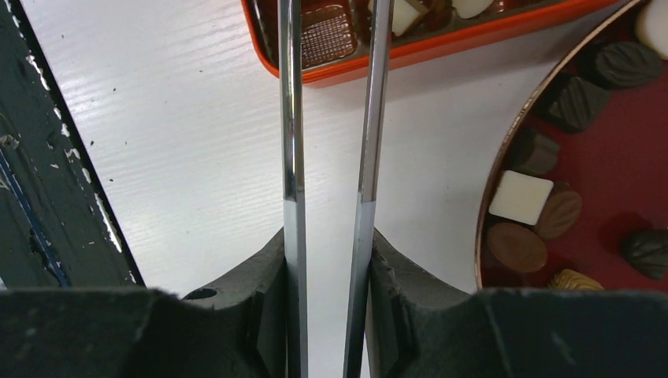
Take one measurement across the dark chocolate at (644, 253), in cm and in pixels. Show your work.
Real size ~ 2.5 cm
Edge pixels: (644, 231), (644, 275)
Size in pixels = 275 - 231 = 44 px
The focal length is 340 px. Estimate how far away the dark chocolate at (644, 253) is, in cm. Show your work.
Depth = focal length * real size / size in pixels = 340 * 2.5 / 44 = 19.3 cm
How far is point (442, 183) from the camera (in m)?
0.216
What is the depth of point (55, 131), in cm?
24.0
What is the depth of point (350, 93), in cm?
21.0
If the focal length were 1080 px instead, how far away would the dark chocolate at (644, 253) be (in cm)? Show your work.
Depth = focal length * real size / size in pixels = 1080 * 2.5 / 44 = 61.4 cm
